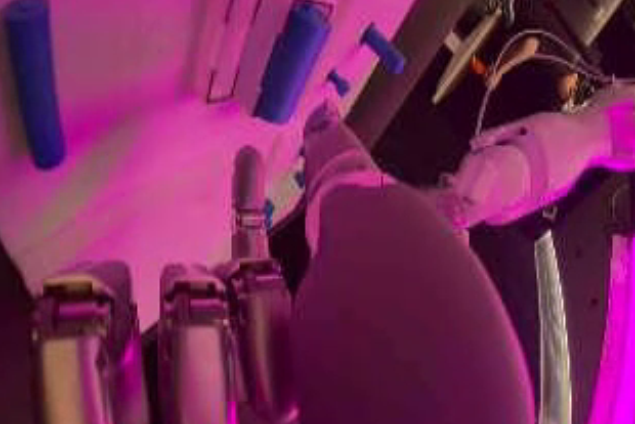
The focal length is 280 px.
**Question:** Estimate the camera's range to the block. [cm]
**Answer:** 14.1 centimetres

**Question:** Determine the physical width of the block. [cm]
**Answer:** 2.4 centimetres

